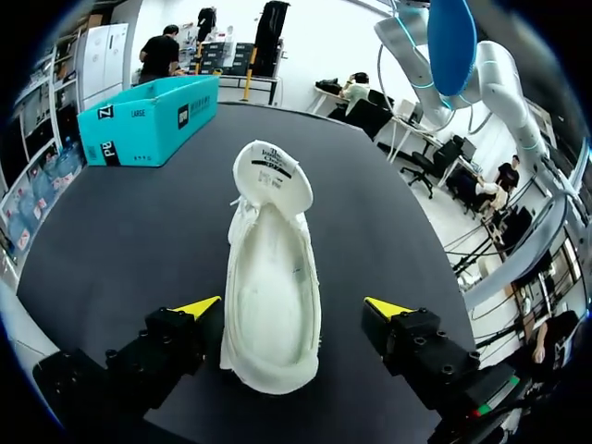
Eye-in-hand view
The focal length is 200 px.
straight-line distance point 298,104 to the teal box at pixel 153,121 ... 2888 mm
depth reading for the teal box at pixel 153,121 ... 257 mm
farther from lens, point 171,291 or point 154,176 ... Point 154,176
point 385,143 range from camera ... 3010 mm
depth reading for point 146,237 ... 231 mm
